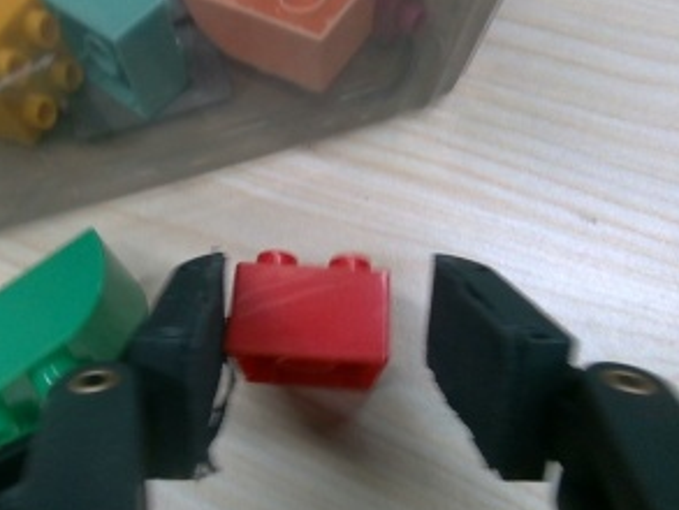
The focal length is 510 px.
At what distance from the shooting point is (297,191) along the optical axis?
14.8cm

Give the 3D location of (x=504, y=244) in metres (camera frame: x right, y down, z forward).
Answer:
(0.044, -0.003, 0.144)

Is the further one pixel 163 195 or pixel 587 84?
pixel 587 84

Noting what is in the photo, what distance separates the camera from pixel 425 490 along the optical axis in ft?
0.380

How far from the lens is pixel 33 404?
0.096 m

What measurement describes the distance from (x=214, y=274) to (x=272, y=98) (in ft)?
0.194

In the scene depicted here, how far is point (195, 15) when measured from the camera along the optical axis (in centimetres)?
9.8

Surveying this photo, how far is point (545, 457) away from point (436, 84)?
10.7cm

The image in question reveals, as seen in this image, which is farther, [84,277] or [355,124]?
[355,124]

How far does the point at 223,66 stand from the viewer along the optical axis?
0.369 ft

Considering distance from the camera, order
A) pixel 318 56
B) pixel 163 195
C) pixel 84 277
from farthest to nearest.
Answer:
pixel 163 195 > pixel 318 56 > pixel 84 277

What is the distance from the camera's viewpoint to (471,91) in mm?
167

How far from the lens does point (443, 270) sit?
3.61 inches

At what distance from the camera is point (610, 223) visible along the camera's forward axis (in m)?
0.148

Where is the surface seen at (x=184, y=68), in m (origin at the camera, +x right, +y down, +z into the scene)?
(-0.034, -0.041, 0.109)

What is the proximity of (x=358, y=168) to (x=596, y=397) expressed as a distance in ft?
0.333

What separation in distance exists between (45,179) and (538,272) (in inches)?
5.20

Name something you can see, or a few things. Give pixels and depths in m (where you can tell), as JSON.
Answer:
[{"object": "small red plastic brick", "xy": [311, 323], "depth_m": 0.088}, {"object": "clear tub", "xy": [142, 156]}]
